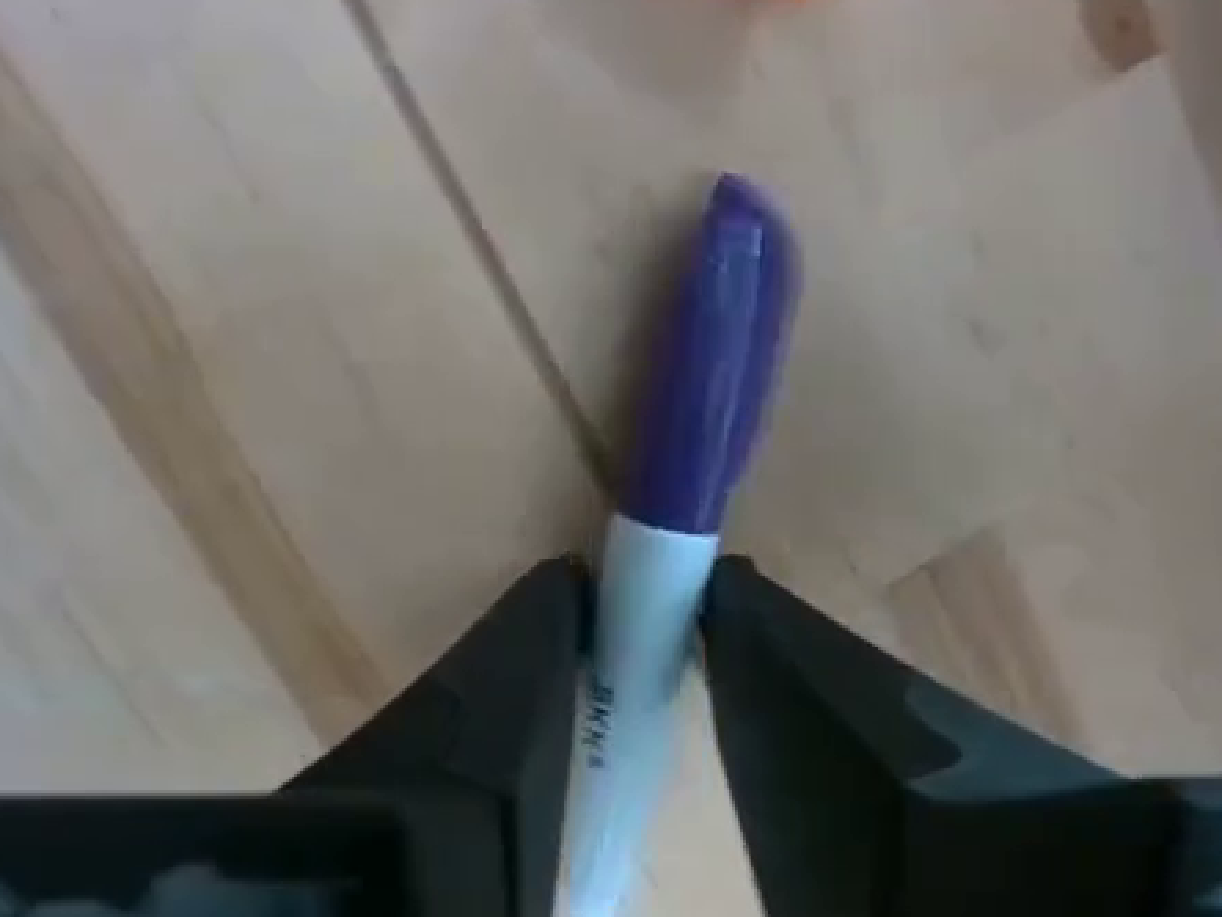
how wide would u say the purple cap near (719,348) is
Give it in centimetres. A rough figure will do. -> 1 cm
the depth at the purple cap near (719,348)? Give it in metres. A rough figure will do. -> 0.09 m
